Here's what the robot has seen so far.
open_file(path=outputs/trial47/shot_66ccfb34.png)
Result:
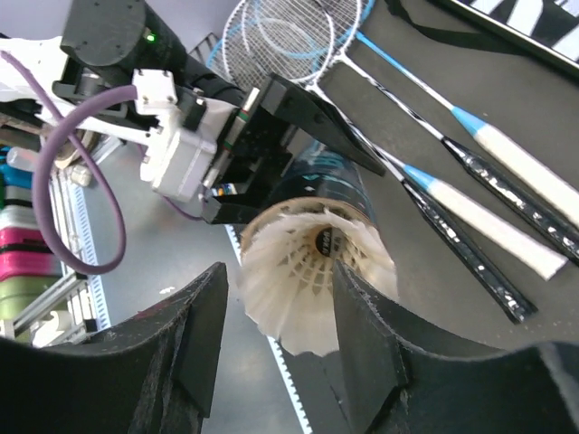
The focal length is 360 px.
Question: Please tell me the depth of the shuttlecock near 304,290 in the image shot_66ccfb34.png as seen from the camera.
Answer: About 0.174 m.

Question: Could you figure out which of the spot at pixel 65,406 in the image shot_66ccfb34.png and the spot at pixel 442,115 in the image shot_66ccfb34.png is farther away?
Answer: The spot at pixel 442,115 in the image shot_66ccfb34.png.

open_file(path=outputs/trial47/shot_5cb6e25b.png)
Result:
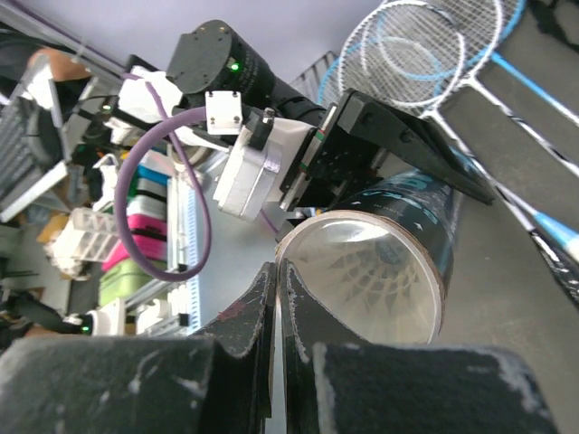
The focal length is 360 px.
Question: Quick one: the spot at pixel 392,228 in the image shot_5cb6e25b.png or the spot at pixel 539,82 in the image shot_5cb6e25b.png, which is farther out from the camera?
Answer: The spot at pixel 539,82 in the image shot_5cb6e25b.png.

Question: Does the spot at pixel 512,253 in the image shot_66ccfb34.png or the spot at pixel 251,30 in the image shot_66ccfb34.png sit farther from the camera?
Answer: The spot at pixel 251,30 in the image shot_66ccfb34.png.

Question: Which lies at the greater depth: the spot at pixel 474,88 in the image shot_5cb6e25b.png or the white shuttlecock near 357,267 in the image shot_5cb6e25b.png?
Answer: The spot at pixel 474,88 in the image shot_5cb6e25b.png.

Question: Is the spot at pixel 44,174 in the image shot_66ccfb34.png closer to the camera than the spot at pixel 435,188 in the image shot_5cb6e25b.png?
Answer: Yes.

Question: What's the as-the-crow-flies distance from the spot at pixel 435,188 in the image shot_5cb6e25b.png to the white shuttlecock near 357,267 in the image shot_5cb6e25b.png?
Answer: About 0.087 m.

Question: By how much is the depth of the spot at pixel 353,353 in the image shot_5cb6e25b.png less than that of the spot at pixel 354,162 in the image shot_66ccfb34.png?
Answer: 0.244 m.

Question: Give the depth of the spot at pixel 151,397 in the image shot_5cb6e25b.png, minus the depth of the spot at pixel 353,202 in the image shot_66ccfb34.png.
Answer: -0.128 m.

